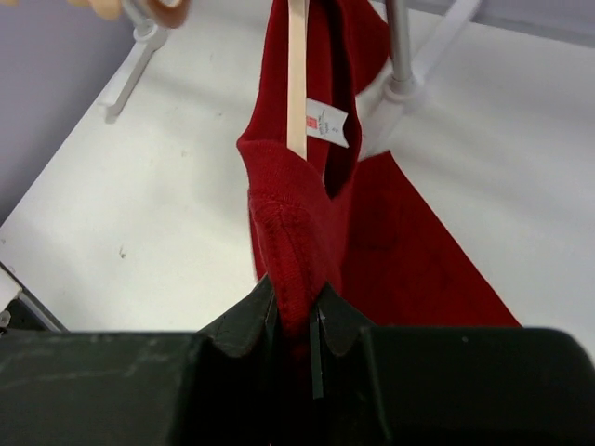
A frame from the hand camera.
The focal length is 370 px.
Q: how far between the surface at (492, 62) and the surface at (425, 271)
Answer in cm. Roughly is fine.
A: About 32 centimetres
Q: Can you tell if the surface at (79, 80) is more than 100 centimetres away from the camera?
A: No
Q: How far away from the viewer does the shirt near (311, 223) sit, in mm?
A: About 114 millimetres
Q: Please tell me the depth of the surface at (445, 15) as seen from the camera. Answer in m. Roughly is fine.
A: About 0.52 metres
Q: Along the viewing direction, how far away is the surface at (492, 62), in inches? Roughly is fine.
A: About 20 inches
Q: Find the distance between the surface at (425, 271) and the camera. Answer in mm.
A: About 411 millimetres
